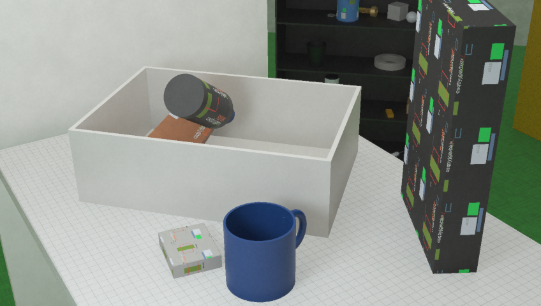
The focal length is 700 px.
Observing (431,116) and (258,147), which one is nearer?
(431,116)

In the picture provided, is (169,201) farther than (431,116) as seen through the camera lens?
Yes

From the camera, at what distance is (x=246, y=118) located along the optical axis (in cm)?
119.7

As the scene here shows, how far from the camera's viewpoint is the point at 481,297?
2.768 ft

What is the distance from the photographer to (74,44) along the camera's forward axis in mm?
1232

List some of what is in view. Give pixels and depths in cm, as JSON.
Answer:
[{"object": "mug", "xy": [261, 259], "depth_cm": 81.0}, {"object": "box", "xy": [454, 126], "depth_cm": 78.6}, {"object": "bottle", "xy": [198, 101], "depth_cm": 97.9}]

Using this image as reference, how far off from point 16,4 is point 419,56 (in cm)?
67.0

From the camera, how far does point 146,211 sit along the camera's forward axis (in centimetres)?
102.1

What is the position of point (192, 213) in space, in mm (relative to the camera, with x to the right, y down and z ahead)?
(-111, 87, 999)

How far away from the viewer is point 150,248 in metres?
0.938

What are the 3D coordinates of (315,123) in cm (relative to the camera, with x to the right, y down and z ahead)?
(7.5, -4.9, 116.7)

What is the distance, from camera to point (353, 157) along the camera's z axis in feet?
3.715

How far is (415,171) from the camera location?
958 millimetres

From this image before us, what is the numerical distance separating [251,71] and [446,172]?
71.6 centimetres

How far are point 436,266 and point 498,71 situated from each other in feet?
0.872

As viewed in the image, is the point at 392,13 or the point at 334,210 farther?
the point at 392,13

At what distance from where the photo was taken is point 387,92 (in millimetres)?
2732

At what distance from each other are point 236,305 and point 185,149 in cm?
23.4
